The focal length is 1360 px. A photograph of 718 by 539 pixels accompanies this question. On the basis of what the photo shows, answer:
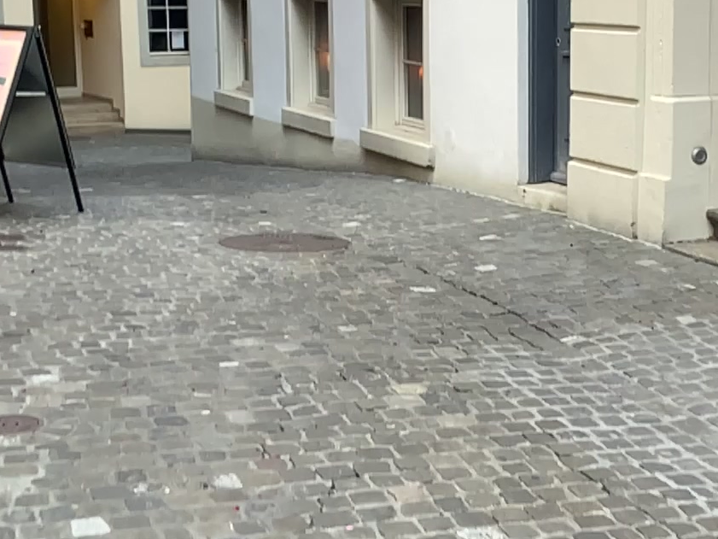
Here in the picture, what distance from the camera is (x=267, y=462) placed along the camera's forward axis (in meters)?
3.81

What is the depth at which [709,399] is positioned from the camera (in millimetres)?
4472

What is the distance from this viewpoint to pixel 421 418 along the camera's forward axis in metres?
4.21

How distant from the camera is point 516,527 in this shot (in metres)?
3.45
